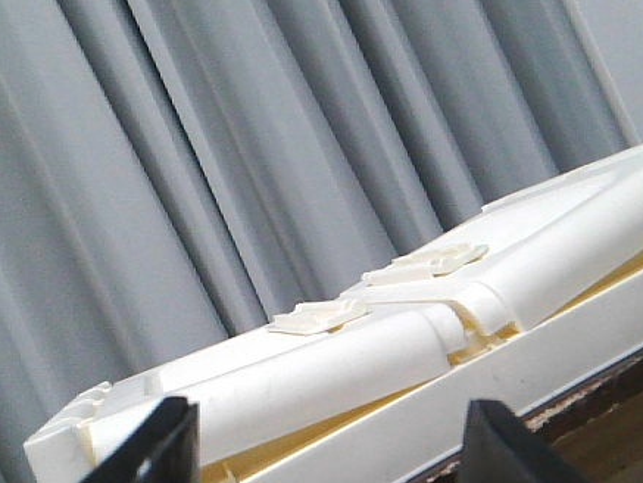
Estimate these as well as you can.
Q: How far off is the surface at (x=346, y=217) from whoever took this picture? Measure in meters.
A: 0.811 m.
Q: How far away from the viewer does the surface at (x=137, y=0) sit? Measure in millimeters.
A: 773 mm.
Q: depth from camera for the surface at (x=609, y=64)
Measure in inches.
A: 37.1 in.
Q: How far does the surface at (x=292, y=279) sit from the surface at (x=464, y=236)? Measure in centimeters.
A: 41.9 cm.
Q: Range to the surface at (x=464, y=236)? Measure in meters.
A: 0.421 m.
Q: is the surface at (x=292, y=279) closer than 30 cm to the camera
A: No.
